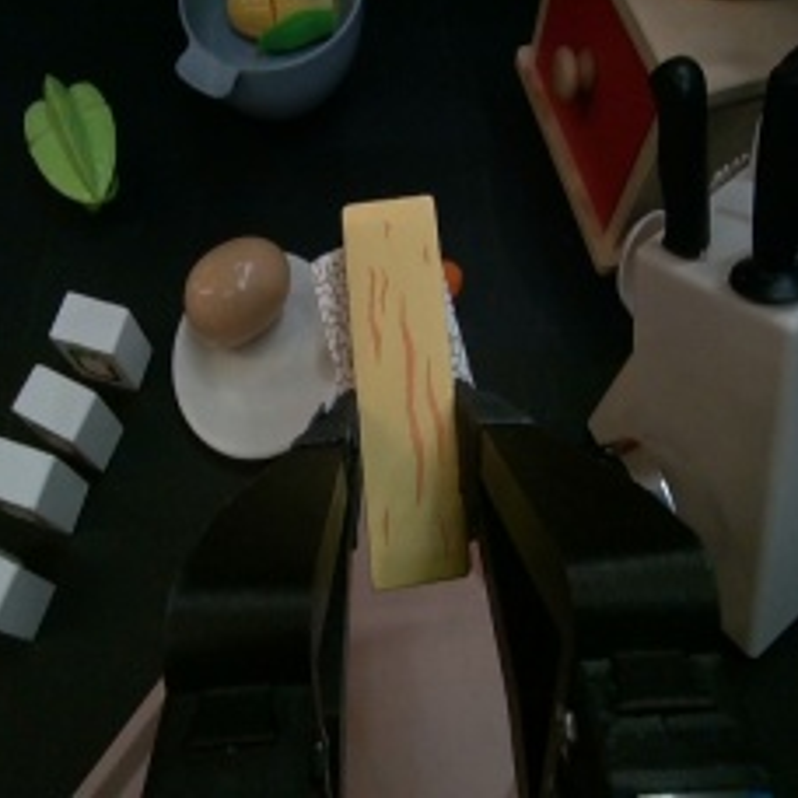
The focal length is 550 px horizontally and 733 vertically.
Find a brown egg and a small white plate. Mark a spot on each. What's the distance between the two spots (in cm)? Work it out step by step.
Brown egg: pixel (239, 285), depth ≈ 28.4 cm
Small white plate: pixel (215, 404), depth ≈ 29.4 cm
Offset in the image plane ≈ 5.0 cm
Depth offset = 29.4 - 28.4 = 1.0 cm
Total distance = √(offset in the image plane² + depth offset²) = √(5.0² + 1.0²) = 5.1 cm
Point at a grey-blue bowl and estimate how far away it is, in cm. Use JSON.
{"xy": [278, 12], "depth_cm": 38.0}
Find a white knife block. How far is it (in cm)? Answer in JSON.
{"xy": [736, 397], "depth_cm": 20.8}
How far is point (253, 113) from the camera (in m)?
0.358
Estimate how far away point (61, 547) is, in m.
0.269
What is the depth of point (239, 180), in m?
0.362
